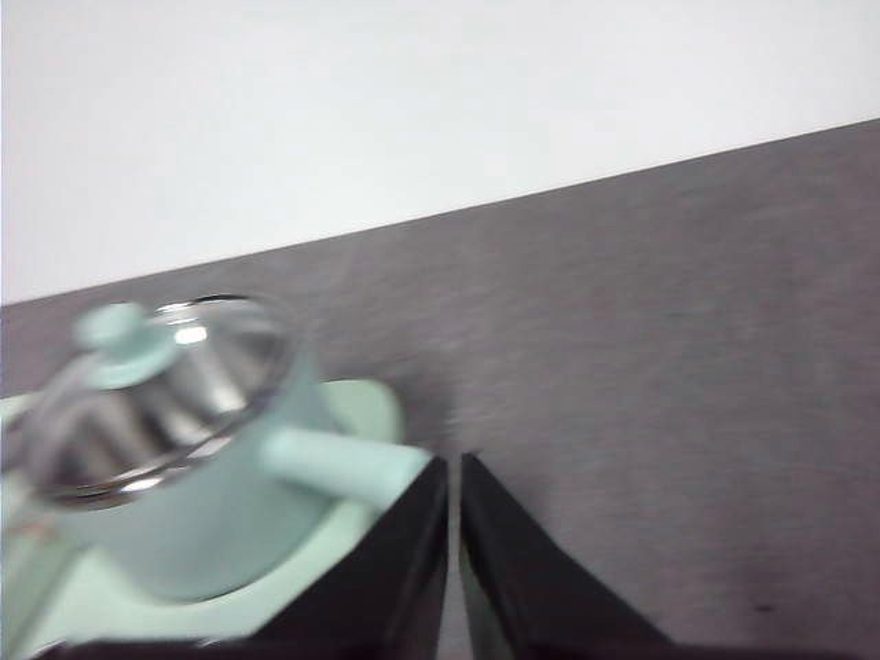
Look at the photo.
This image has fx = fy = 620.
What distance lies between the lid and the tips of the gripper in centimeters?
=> 24.7
